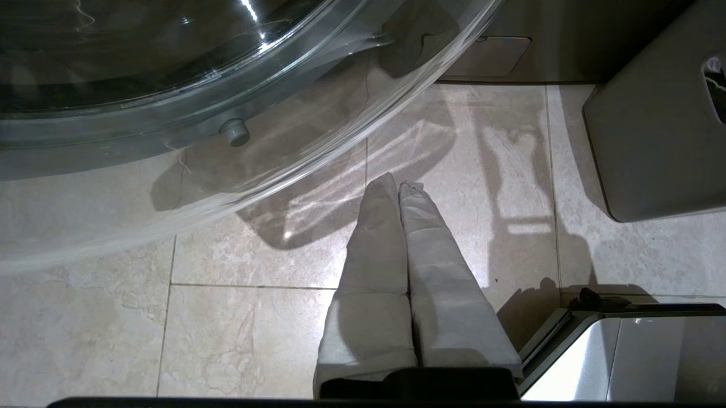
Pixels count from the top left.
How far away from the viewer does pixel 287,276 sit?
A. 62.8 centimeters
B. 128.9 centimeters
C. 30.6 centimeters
A.
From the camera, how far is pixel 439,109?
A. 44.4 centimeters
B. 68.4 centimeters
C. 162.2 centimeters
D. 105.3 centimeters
B.
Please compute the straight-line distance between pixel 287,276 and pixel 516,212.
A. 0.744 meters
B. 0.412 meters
B.
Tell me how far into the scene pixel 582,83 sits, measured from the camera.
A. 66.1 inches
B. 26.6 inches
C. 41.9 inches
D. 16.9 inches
B.
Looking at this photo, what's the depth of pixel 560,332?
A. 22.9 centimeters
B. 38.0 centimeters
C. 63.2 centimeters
B.
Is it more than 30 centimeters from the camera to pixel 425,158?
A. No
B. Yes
B.
